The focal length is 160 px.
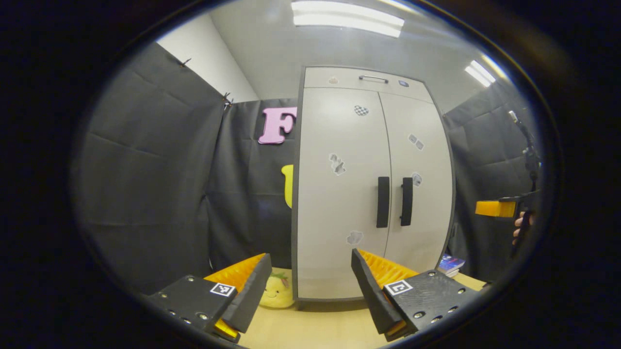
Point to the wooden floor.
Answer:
[315,329]

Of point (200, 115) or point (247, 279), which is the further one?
point (200, 115)

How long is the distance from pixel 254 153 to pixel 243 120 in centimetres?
17.8

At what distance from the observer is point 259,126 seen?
1.697ft

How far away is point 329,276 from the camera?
7.73 inches

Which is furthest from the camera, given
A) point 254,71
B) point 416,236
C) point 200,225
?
point 254,71

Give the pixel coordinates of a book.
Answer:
[451,264]

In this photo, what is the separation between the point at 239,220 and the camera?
44.3 centimetres

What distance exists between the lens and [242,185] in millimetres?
459

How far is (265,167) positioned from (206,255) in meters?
0.398

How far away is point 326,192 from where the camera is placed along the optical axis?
21.2 centimetres

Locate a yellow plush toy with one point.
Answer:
(276, 291)

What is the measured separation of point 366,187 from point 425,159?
0.123 metres

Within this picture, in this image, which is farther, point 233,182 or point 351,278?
point 233,182

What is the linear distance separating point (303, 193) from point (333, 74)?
26.3 centimetres

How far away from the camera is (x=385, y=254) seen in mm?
191

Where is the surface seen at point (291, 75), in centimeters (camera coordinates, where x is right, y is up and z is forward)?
(-17.5, 104.3, 112.2)

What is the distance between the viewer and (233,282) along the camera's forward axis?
71mm

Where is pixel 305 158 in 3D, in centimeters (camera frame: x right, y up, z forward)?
(-0.7, 3.0, 21.9)

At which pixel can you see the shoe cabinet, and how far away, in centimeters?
[373, 184], 20.8 centimeters

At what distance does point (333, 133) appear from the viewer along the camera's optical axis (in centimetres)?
22.1
